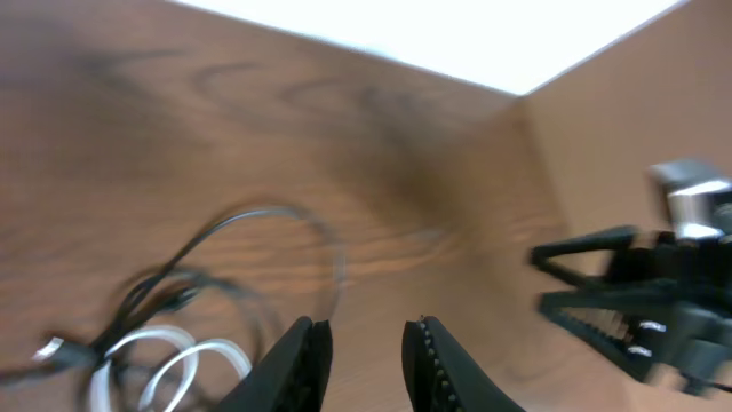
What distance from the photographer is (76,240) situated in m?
0.291

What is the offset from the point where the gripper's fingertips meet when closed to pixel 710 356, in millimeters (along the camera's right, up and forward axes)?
(194, -51, 113)

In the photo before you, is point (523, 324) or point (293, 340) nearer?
point (293, 340)

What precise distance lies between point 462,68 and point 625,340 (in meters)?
0.617

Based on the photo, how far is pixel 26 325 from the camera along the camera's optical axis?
25.9 centimetres

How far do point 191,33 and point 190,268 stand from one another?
0.263 m

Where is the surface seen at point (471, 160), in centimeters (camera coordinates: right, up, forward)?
(19.3, 8.6, 70.0)

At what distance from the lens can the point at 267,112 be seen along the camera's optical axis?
44.3cm

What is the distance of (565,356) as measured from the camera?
2.281 feet

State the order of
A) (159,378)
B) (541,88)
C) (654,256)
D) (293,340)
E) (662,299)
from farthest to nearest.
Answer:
(541,88)
(159,378)
(654,256)
(662,299)
(293,340)

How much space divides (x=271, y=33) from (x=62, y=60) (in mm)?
237

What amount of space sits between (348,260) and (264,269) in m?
0.107

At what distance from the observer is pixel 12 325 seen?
10.03 inches

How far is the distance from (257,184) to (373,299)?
0.194 m

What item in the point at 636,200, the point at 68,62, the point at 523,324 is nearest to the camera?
the point at 68,62

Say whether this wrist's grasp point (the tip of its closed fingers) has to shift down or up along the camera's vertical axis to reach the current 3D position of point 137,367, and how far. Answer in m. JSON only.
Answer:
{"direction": "down", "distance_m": 0.094}

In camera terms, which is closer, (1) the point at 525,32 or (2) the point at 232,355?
(2) the point at 232,355

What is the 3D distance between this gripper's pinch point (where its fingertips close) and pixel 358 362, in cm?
35.2

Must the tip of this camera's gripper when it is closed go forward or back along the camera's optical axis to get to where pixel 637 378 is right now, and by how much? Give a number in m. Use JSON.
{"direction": "forward", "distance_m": 0.132}

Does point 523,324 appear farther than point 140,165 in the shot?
Yes

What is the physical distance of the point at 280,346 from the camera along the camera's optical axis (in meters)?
0.076

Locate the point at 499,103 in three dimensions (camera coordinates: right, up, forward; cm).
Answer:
(29.9, 23.6, 85.1)

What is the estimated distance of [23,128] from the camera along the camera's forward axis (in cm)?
29.2

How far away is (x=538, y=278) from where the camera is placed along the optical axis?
722mm

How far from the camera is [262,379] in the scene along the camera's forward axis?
0.064 meters

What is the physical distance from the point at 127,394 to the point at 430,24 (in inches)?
23.36

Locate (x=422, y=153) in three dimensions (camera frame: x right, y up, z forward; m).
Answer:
(0.088, 0.086, 0.610)
